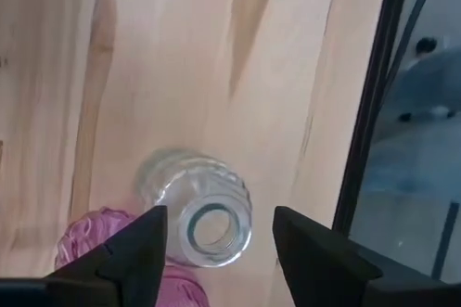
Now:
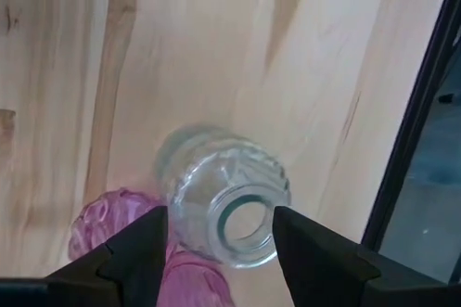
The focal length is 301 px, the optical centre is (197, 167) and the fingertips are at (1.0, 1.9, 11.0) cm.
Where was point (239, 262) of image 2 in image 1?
[210, 263]
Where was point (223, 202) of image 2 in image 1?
[191, 211]
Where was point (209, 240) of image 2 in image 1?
[181, 246]
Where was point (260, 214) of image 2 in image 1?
[225, 221]
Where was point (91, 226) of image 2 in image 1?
[76, 242]
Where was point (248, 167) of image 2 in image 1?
[213, 181]
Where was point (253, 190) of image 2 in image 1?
[216, 199]
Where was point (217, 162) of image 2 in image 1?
[186, 178]
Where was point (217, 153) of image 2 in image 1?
[186, 170]
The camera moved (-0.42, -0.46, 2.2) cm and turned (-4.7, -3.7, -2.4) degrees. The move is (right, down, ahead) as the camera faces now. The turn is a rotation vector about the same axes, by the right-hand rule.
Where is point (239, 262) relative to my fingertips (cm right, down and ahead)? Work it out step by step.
Same point in image 1: (210, 263)
Lens distortion: small
Without the rotation = (210, 263) rotated by (4.7, 3.7, 2.4) degrees = (226, 238)
Shift in y = 238 - 262 = -24 px
Pixels from centre = 238 - 167 = 71 px
Depth = (focal length · move down - pixels from centre · move ahead) / shift = (301 · (-0.46) - 71 · 2.2) / (-24) = (-138.46 - 156.2) / (-24) = -294.66 / (-24) = 12.3 cm
Right of the camera = (x - centre x) · depth / focal length = (239 - 197) · 12.3 / 301 = 1.7 cm
Down from the camera = (y - centre y) · depth / focal length = (262 - 167) · 12.3 / 301 = 3.9 cm
From the fingertips = (right, down, depth) - fingertips = (1.7, 3.9, 12.3) - (1.0, 1.9, 11.0) = (0.7, 2.0, 1.3) cm
If I closed now, would that point be between the fingertips? no
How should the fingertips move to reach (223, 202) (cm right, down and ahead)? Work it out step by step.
Same point in image 1: (191, 211)
Lens distortion: small
Without the rotation = (191, 211) rotated by (4.7, 3.7, 2.4) degrees = (209, 186)
Shift in y = 186 - 202 = -16 px
Pixels from centre = 186 - 167 = 19 px
Depth = (focal length · move down - pixels from centre · move ahead) / shift = (301 · (-0.46) - 19 · 2.2) / (-16) = (-138.46 - 41.8) / (-16) = -180.26 / (-16) = 11.3 cm
Right of the camera = (x - centre x) · depth / focal length = (223 - 197) · 11.3 / 301 = 1.0 cm
Down from the camera = (y - centre y) · depth / focal length = (202 - 167) · 11.3 / 301 = 1.3 cm
From the fingertips = (right, down, depth) - fingertips = (1.0, 1.3, 11.3) - (1.0, 1.9, 11.0) = (0.0, -0.6, 0.3) cm
If I closed now, would that point be between the fingertips? yes
